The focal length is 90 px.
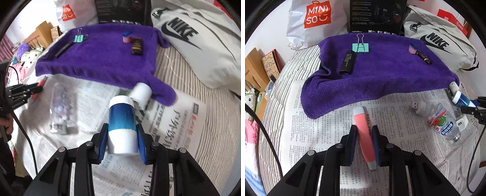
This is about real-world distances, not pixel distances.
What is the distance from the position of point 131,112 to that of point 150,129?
51 millimetres

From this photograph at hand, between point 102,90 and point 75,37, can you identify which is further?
point 75,37

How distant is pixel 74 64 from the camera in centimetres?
15.2

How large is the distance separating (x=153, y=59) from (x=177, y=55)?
0.13m

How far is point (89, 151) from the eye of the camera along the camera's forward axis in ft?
0.23

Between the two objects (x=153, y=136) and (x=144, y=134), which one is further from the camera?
(x=153, y=136)

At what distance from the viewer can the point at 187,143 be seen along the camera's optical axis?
115 millimetres

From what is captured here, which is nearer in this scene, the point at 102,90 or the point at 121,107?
the point at 121,107

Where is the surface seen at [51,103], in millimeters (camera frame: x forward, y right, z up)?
(161, -155, -2)

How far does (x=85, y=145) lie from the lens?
2.81 inches

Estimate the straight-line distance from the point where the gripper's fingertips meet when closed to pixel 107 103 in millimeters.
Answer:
51

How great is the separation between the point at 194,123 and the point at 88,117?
0.606 ft

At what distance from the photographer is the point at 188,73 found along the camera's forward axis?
0.17 metres

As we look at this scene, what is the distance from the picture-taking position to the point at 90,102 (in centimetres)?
16.0

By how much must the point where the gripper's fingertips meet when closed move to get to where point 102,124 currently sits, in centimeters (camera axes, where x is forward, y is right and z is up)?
(1.5, -3.4, 0.2)

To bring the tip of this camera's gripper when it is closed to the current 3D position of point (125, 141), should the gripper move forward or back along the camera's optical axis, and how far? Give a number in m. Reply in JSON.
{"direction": "back", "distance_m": 0.041}

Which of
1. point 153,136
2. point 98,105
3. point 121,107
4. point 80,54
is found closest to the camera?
point 121,107

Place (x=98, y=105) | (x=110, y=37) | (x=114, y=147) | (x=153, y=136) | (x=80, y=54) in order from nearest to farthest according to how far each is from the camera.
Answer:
(x=114, y=147)
(x=153, y=136)
(x=98, y=105)
(x=80, y=54)
(x=110, y=37)

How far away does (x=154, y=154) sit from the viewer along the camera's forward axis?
0.07m

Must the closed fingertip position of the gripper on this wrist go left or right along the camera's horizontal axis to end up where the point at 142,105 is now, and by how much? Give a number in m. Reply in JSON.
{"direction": "right", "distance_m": 0.028}

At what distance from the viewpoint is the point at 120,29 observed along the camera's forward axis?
226 mm

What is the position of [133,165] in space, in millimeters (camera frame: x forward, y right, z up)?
(114, 17, -94)

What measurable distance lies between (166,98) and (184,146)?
88 millimetres

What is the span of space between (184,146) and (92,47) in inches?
12.35

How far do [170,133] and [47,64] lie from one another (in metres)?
0.32

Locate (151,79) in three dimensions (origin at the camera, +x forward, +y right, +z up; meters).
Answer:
(0.123, 0.040, 0.033)

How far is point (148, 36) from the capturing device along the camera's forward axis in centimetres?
20.3
